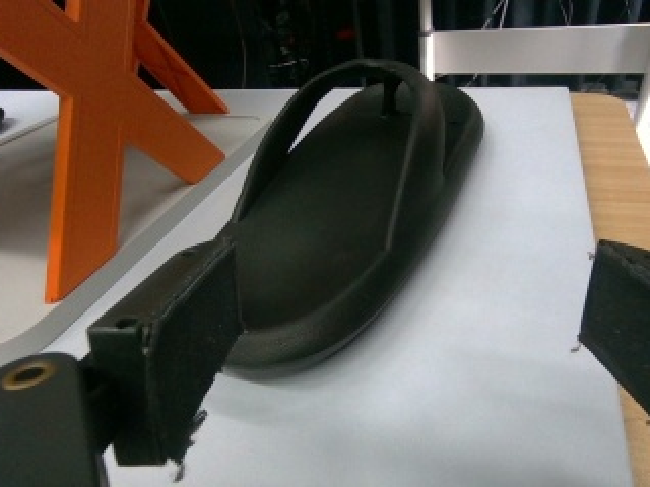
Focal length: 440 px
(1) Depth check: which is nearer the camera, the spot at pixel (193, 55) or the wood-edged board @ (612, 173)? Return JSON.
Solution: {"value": "wood-edged board @ (612, 173)"}
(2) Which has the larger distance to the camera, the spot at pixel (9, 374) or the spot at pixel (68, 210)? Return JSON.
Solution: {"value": "spot at pixel (68, 210)"}
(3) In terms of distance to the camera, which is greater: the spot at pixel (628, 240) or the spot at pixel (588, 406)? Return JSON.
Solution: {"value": "spot at pixel (628, 240)"}
